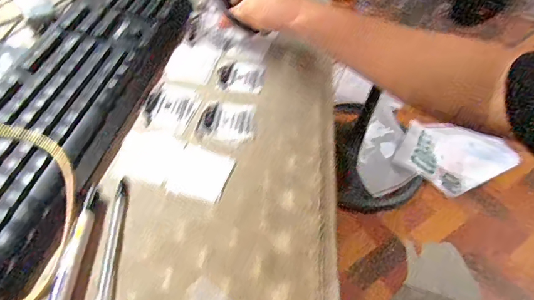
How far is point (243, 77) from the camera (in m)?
0.477
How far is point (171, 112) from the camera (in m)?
0.438
